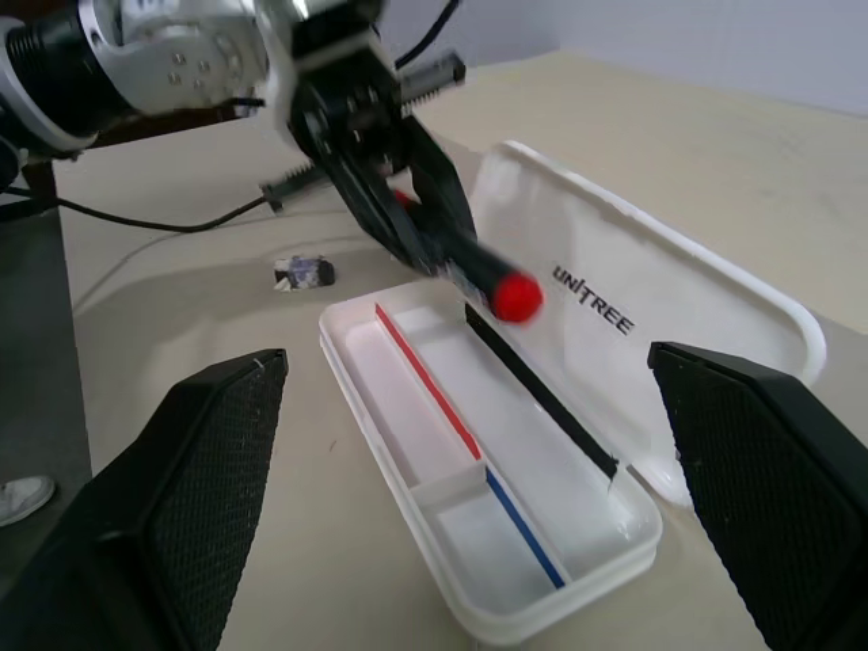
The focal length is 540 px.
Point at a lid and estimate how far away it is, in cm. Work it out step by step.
Location: (628, 284)
Endpoints: (551, 388), (678, 233)
Apparent size = sqrt((678 - 551)^2 + (388 - 233)^2) = 200 px
Physical size: about 9.3 cm
Distance from the camera = focal length * physical size / apparent size = 540 * 9.3 / 200 = 25.1 cm
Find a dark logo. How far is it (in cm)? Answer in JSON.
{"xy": [577, 285], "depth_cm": 25.4}
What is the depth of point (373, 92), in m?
0.224
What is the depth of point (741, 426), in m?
0.074
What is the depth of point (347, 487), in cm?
23.6
